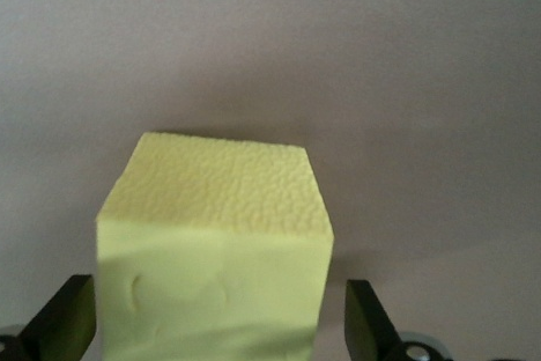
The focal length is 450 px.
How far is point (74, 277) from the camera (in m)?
0.14
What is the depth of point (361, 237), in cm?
17.8
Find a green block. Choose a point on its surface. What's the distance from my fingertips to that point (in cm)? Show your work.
Where the fingertips would meet: at (220, 303), depth ≈ 16.4 cm
Green block: at (215, 233), depth ≈ 11.1 cm
Ahead = object depth - fingertip depth = 11.1 - 16.4 = -5.3 cm
Right of the fingertips ≈ 0.2 cm
Down from the fingertips ≈ -3.8 cm
Straight-line distance = √(ahead² + right² + down²) = √((-5.3)² + 0.2² + (-3.8)²) = 6.5 cm
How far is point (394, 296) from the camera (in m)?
0.19
